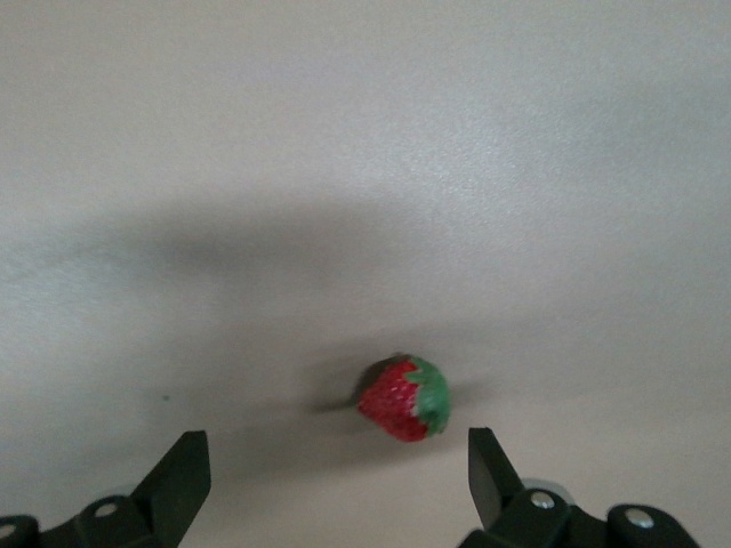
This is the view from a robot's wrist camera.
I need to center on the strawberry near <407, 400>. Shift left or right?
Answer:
Right
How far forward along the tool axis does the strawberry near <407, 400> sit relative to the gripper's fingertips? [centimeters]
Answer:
Approximately 1.1 centimeters
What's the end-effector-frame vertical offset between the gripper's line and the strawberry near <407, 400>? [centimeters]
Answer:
Up by 0.9 centimeters
